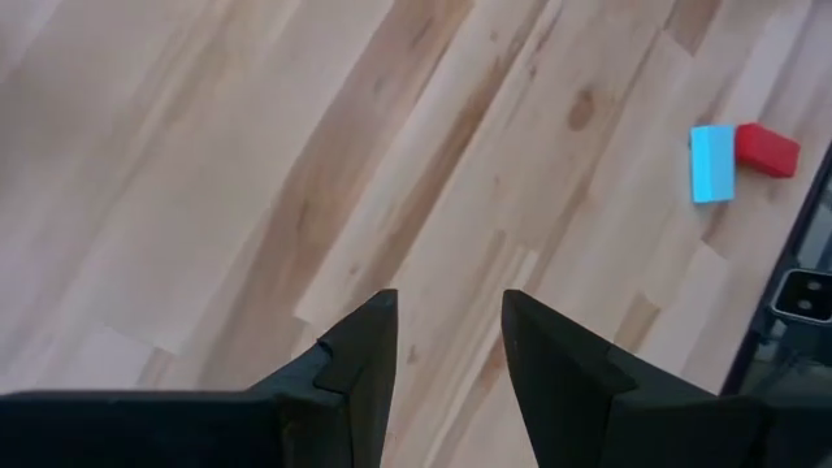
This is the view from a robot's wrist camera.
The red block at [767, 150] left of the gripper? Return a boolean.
False
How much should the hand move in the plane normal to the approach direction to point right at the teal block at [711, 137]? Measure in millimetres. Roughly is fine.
218 millimetres to the right and 18 millimetres up, roughly.
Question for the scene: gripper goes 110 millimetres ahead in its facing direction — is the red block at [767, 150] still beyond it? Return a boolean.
True
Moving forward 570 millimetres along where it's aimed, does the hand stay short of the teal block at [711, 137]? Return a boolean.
False
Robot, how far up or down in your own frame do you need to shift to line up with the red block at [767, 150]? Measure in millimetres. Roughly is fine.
The red block at [767, 150] is 6 millimetres up.
